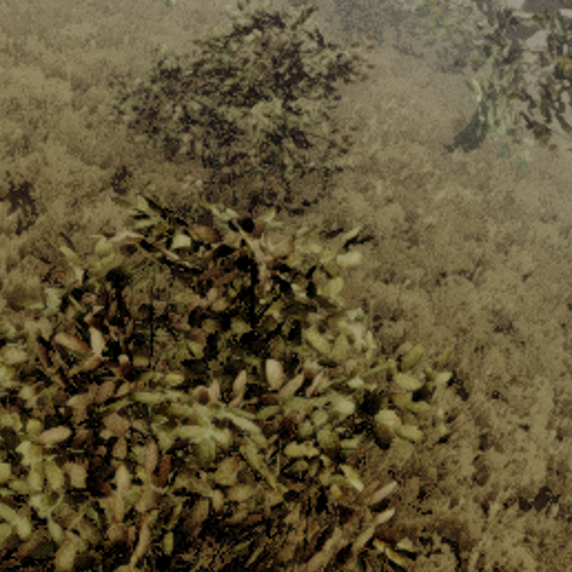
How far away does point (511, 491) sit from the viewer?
6.59m

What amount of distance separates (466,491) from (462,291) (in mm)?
2681

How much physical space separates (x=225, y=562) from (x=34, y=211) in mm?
4459

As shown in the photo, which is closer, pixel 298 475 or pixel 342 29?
pixel 298 475

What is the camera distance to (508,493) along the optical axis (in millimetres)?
6606

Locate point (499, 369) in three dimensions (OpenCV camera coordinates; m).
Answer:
(2.58, 0.97, 8.52)

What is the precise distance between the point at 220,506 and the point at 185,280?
160 centimetres

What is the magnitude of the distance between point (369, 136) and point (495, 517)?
648 centimetres

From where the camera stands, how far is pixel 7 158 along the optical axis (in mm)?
8456

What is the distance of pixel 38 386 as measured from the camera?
382 cm

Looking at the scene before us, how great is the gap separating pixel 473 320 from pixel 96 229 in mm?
4502

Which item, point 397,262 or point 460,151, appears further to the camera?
point 460,151

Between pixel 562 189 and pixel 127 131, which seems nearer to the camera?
pixel 127 131

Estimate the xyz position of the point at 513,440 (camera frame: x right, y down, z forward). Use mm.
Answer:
(2419, 1577, 7633)

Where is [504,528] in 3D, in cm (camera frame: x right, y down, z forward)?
(204, 215, 682)

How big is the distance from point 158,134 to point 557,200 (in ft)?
24.9

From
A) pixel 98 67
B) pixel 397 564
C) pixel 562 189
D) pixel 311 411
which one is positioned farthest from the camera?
pixel 562 189

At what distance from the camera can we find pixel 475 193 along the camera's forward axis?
1137 centimetres

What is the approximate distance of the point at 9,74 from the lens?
960cm

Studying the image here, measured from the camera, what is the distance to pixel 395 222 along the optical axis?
1027cm

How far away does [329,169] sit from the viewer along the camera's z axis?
8.69m

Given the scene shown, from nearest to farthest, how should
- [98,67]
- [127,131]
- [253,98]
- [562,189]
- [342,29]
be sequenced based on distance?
[253,98], [127,131], [98,67], [562,189], [342,29]

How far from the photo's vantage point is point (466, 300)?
9018mm
